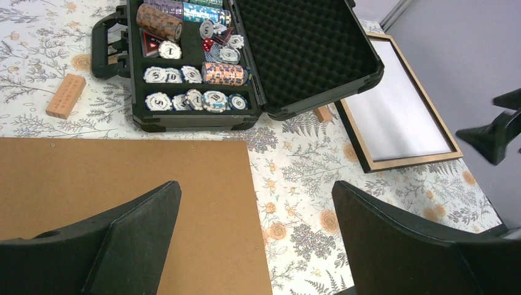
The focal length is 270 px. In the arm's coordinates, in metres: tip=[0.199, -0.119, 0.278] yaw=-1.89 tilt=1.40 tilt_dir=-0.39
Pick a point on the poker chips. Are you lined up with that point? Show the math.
Poker chips: pixel (215, 101)
Spot straight below the gripper: (193, 251)
Gap right in the image ≈ 0.000 m
Gap up in the image ≈ 0.225 m
Image right, in the arm's axes = (cos(yaw), sin(yaw)) = (cos(-1.89), sin(-1.89)) = (-0.314, -0.949)
Image up, in the arm's axes = (-sin(yaw), cos(yaw)) = (0.949, -0.314)
Move = gap right * image right + gap up * image up = 0.000 * (-0.314, -0.949) + 0.225 * (0.949, -0.314) = (0.214, -0.071) m
Target = tip + move = (0.199, -0.119) + (0.214, -0.071) = (0.413, -0.190) m
Length of the move = sqrt(0.214^2 + (-0.071)^2) = 0.225 m
Lined up (within 0.02 m)? 0.225 >= 0.02, so no
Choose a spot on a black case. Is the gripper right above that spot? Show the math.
Black case: pixel (301, 50)
Spot straight below the gripper: (193, 251)
Gap right in the image ≈ 0.141 m
Gap up in the image ≈ 0.348 m
Image right, in the arm's axes = (cos(yaw), sin(yaw)) = (cos(-1.89), sin(-1.89)) = (-0.314, -0.949)
Image up, in the arm's axes = (-sin(yaw), cos(yaw)) = (0.949, -0.314)
Move = gap right * image right + gap up * image up = 0.141 * (-0.314, -0.949) + 0.348 * (0.949, -0.314) = (0.286, -0.243) m
Target = tip + move = (0.199, -0.119) + (0.286, -0.243) = (0.485, -0.362) m
Length of the move = sqrt(0.286^2 + (-0.243)^2) = 0.375 m
Lined up (within 0.02 m)? 0.375 >= 0.02, so no
